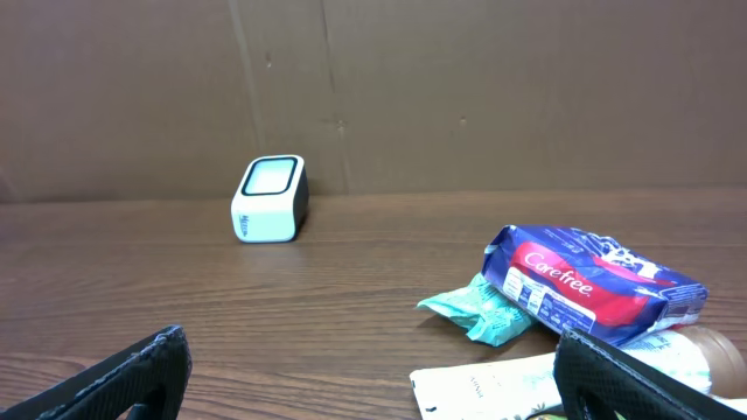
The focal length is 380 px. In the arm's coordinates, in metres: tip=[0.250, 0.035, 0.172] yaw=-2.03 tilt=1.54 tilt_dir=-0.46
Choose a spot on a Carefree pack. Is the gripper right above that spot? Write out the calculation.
Carefree pack: at (584, 286)
Where the gripper would land: below the image
Error right in the image ~ 0.141 m
Error up in the image ~ 0.147 m
Image right, in the arm's axes = (cos(yaw), sin(yaw)) = (cos(-2.03), sin(-2.03)) = (-0.443, -0.896)
Image up, in the arm's axes = (-sin(yaw), cos(yaw)) = (0.896, -0.443)
Move = error right * image right + error up * image up = 0.141 * (-0.443, -0.896) + 0.147 * (0.896, -0.443) = (0.069, -0.191) m
New position = tip + move = (0.250, 0.035) + (0.069, -0.191) = (0.319, -0.156) m
Length of the move = sqrt(0.069**2 + (-0.191)**2) = 0.203 m
Lined up (within 0.02 m)? 0.203 >= 0.02, so no
